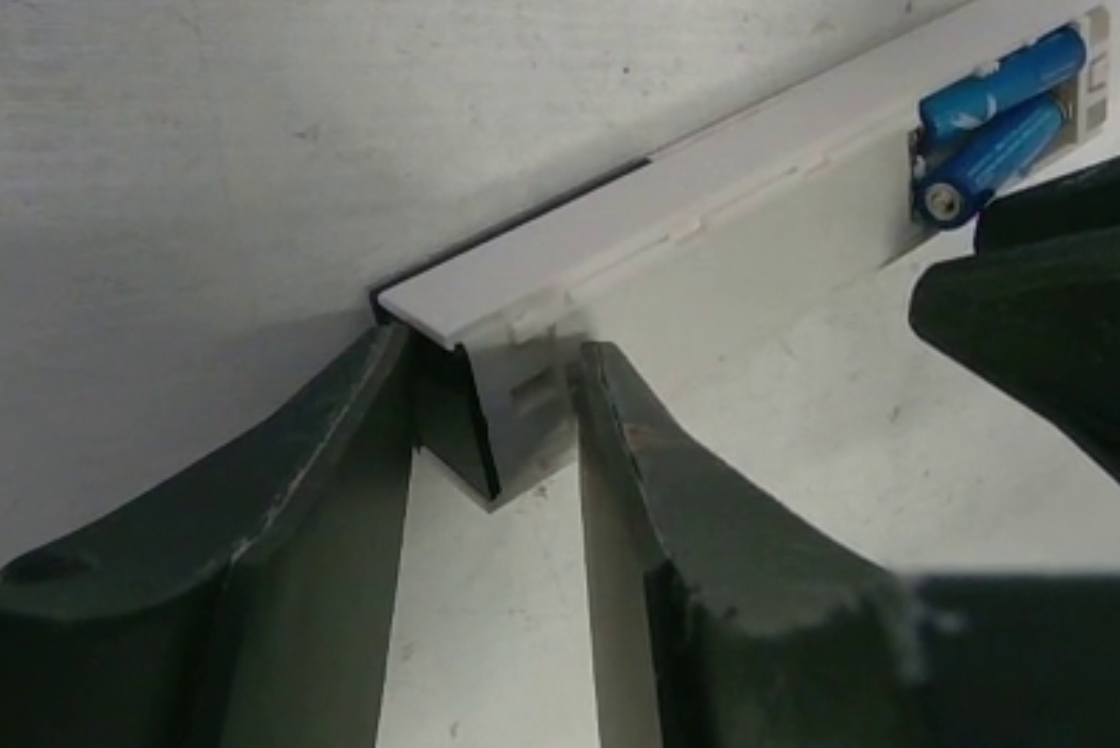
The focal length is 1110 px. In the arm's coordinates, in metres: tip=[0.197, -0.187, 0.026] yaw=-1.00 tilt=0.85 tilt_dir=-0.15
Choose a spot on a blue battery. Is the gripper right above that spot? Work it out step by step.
Blue battery: at (963, 184)
Going straight down, the gripper lands at: (490, 360)
Offset right in the picture ≈ 0.086 m
Offset up in the picture ≈ 0.015 m
Picture right, in the arm's axes = (cos(yaw), sin(yaw)) = (cos(-1.00), sin(-1.00)) = (0.540, -0.841)
Picture up, in the arm's axes = (-sin(yaw), cos(yaw)) = (0.841, 0.540)
Move = offset right · picture right + offset up · picture up = 0.086 · (0.540, -0.841) + 0.015 · (0.841, 0.540) = (0.059, -0.064) m
Goal = tip + move = (0.197, -0.187) + (0.059, -0.064) = (0.256, -0.251) m
Distance to move = √(0.059² + (-0.064)²) = 0.087 m
Lined up (within 0.02 m)? 0.087 ≥ 0.02, so no
